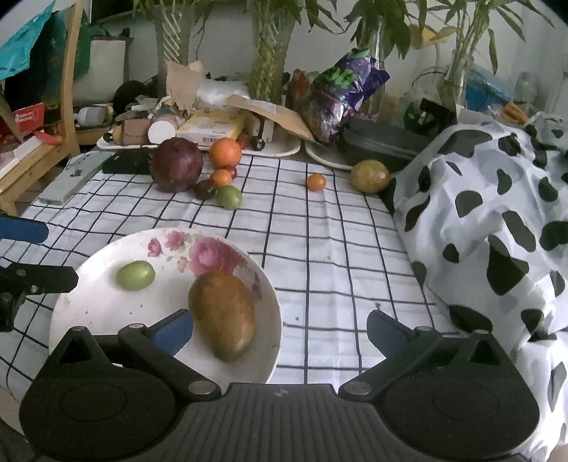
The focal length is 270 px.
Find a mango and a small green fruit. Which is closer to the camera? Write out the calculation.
Mango: at (224, 313), depth ≈ 18.7 cm
Small green fruit: at (136, 275), depth ≈ 21.4 cm
Compare the depths: 18.7 < 21.4
Answer: mango
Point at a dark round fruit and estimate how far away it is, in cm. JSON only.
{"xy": [205, 188], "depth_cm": 33.4}
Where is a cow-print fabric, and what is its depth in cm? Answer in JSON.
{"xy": [497, 213], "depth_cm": 27.3}
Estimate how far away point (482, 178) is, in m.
0.305
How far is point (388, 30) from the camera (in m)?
0.394
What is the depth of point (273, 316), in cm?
20.2
